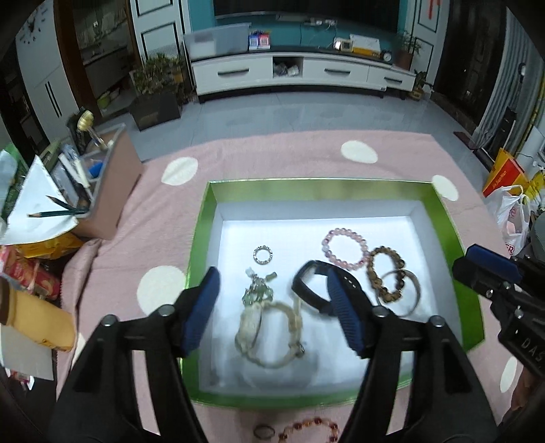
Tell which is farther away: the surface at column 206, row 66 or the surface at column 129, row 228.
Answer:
the surface at column 206, row 66
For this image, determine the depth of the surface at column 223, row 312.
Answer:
roughly 0.199 meters
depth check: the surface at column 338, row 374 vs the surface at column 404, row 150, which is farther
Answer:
the surface at column 404, row 150
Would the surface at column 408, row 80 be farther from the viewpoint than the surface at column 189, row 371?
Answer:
yep
